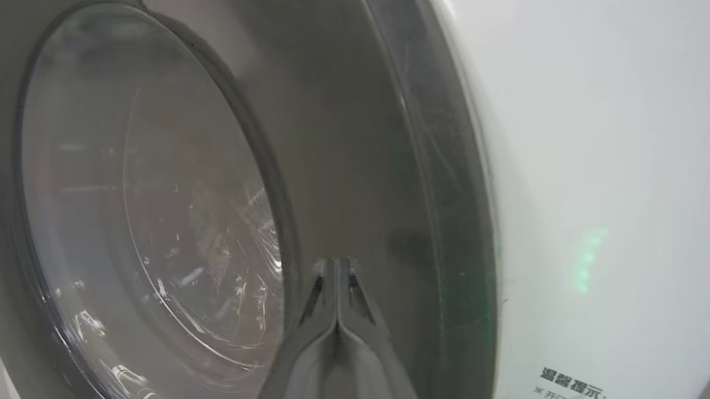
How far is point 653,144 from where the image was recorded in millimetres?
123

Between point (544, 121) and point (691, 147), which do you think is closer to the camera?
point (691, 147)

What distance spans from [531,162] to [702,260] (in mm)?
61

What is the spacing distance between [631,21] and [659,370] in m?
0.117

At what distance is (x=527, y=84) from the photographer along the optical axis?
14.2 cm

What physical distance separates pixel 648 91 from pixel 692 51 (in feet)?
0.046

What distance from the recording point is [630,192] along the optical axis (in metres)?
0.129

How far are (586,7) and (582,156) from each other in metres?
0.047

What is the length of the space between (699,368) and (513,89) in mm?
115

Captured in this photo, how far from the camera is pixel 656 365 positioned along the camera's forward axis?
0.426ft

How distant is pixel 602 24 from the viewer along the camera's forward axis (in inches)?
4.91

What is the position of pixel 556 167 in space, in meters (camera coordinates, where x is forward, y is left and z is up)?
(0.141, -0.073, 0.011)

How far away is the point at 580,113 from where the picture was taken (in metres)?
0.134

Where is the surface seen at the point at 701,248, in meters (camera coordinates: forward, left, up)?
(0.120, -0.109, -0.016)

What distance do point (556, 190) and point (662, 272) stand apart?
1.68 inches

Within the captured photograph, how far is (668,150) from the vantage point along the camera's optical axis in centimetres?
12.1

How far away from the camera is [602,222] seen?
135 millimetres

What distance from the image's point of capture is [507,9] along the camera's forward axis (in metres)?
0.140

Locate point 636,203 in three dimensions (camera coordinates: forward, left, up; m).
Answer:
(0.128, -0.093, -0.002)
